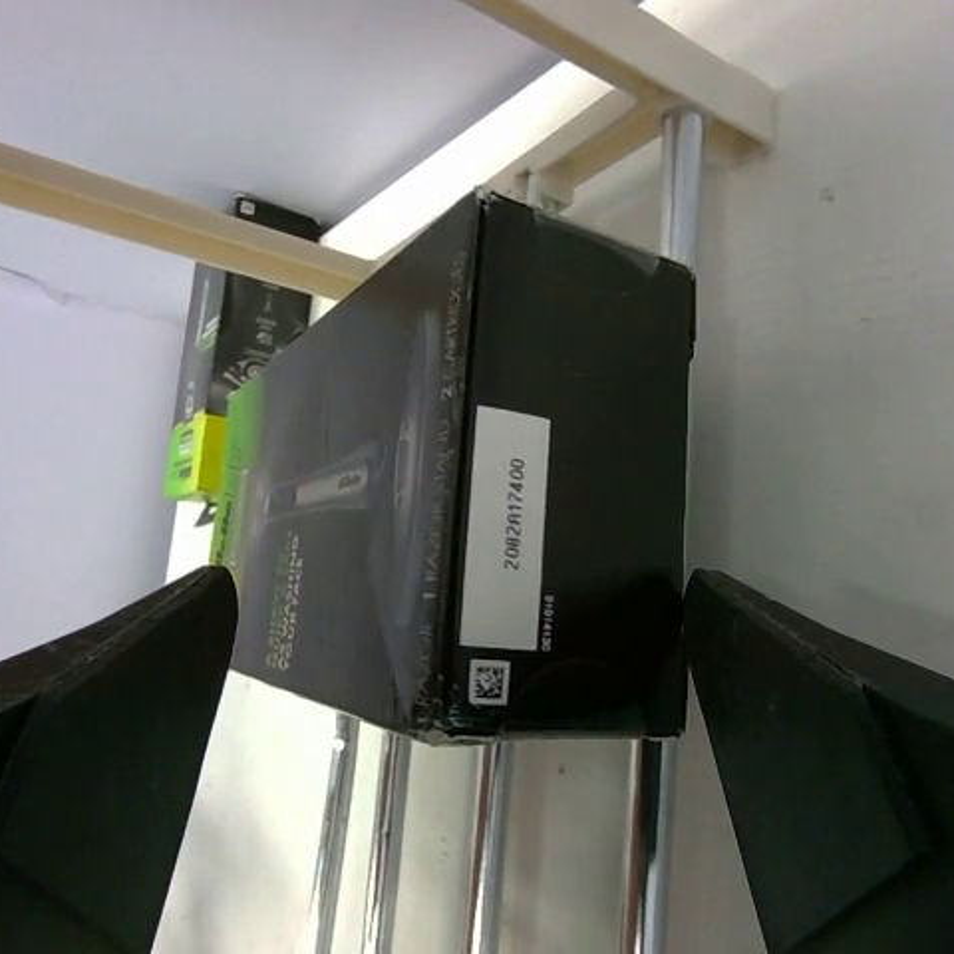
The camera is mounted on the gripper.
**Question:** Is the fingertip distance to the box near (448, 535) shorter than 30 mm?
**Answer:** yes

